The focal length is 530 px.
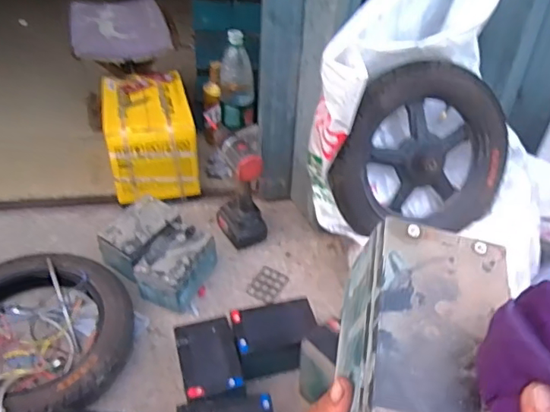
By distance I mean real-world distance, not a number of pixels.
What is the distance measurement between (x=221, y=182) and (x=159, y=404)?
2.053 ft

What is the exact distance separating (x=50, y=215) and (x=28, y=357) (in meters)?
0.371

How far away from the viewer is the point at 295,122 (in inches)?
46.91

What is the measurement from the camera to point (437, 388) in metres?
0.317

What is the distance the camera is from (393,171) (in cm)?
102.1

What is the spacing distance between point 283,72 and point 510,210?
0.541 meters

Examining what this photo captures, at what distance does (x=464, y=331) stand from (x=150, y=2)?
1452 mm

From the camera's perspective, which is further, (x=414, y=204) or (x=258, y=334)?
(x=414, y=204)

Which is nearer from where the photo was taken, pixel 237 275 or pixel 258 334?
pixel 258 334

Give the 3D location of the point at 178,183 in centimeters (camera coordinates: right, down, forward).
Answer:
(-21.9, -4.9, 122.1)

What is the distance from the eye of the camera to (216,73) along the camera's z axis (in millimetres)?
1414

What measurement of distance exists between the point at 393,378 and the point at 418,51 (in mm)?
733

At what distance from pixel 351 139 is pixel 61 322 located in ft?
2.131

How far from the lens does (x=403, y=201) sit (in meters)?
1.048

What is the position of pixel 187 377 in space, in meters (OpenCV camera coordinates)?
(-0.144, 0.287, 0.865)

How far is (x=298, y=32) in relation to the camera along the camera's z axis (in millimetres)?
1079

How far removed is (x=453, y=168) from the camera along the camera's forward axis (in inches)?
44.05

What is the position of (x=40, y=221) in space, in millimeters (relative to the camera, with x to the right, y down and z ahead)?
(-527, 39, 1203)

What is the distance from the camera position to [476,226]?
101.8 cm

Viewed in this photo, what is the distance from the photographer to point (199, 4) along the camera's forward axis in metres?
1.391
